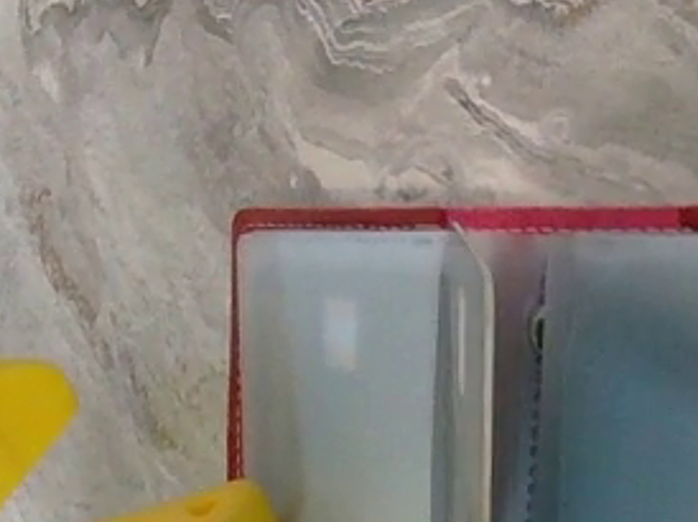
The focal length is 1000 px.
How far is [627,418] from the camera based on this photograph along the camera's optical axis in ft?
0.366

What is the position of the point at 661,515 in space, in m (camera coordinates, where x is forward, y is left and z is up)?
(0.107, -0.035, -0.029)

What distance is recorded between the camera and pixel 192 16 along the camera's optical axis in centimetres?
22.7

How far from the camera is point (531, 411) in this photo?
12.5 cm

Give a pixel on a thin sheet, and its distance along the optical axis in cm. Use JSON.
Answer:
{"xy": [459, 502], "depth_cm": 13.3}

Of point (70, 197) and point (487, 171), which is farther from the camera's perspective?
point (70, 197)

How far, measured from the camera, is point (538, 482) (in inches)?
4.86

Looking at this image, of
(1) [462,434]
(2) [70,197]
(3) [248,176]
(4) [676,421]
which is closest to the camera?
(4) [676,421]

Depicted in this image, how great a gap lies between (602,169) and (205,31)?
4.67 inches

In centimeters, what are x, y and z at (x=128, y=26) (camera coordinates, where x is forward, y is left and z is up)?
(25.5, 5.2, 5.6)

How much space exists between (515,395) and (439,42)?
0.192 feet

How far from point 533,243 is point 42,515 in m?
0.220

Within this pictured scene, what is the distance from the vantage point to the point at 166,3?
237 millimetres

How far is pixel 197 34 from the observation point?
0.736 feet

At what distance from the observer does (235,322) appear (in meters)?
0.186

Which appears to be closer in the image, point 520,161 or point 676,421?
point 676,421

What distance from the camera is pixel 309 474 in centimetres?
16.2

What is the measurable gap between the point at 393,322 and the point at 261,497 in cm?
4.2
